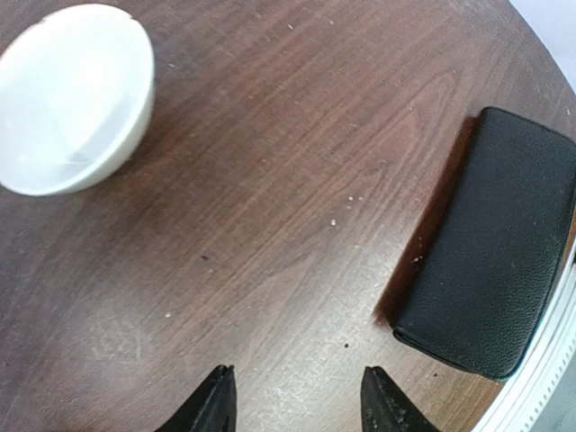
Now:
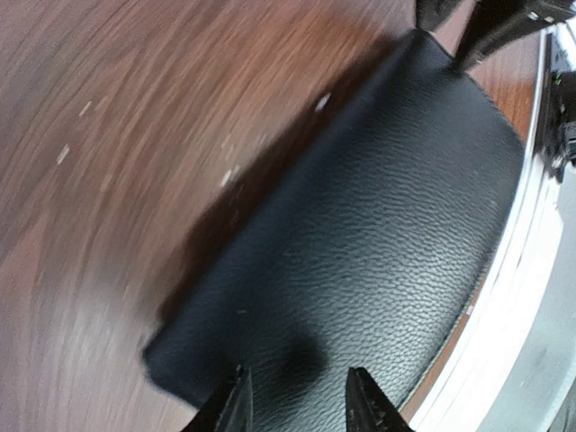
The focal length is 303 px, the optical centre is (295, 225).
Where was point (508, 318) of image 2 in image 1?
[538, 379]
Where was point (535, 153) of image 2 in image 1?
[575, 263]
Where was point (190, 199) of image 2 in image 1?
[398, 267]
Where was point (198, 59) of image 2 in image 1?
[412, 186]
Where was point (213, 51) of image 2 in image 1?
[420, 183]
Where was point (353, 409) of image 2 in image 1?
on the gripper
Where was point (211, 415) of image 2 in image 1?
on the gripper
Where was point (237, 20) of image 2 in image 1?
[432, 165]
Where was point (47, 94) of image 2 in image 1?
[326, 179]
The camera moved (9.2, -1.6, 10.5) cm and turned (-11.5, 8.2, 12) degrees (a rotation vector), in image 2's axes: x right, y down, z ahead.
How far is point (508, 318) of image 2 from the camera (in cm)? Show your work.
Same point in image 1: (538, 379)
Lens distortion: too large to triangulate
Depth ~ 22.7 cm
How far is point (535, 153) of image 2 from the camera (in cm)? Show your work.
Same point in image 1: (575, 263)
Lens distortion: too large to triangulate
Depth ~ 22.5 cm
